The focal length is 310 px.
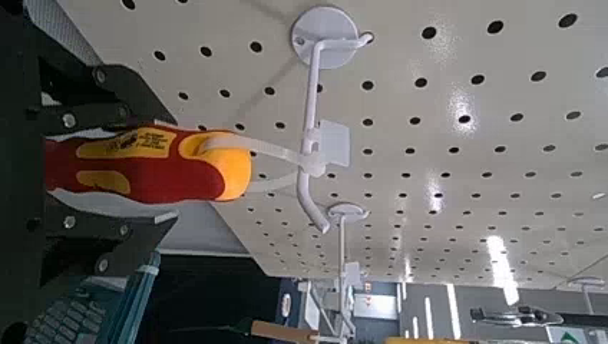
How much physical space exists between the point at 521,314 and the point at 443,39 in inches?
7.67

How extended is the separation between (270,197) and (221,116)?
0.332 feet

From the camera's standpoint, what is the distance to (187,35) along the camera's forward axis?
6.38 inches

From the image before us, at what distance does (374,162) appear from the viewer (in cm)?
23.2

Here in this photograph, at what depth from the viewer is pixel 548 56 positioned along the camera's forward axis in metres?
0.150

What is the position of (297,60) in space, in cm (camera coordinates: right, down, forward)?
(-0.5, -6.2, 16.7)

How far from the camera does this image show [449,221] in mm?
290

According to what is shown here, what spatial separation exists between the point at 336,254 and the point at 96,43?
0.315 meters

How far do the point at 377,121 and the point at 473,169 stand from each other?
0.087 meters

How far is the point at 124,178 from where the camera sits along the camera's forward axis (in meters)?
0.114

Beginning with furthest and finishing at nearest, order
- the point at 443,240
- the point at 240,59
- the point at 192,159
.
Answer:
the point at 443,240
the point at 240,59
the point at 192,159

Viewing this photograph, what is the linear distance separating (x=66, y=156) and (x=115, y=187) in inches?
0.81

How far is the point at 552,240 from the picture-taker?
301 millimetres

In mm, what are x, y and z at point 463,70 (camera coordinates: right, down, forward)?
(82, -55, 161)

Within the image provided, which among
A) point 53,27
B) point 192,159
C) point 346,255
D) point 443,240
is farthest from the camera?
point 346,255

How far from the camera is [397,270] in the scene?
1.354 ft

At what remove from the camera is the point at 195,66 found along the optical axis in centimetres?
17.8

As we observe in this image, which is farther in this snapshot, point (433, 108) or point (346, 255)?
point (346, 255)

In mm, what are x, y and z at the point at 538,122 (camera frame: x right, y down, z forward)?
(138, -32, 183)

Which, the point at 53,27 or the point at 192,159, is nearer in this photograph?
the point at 192,159

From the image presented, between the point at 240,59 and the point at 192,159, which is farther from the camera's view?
the point at 240,59

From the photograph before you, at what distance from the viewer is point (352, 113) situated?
19.4 centimetres

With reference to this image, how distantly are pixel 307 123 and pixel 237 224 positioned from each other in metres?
0.247
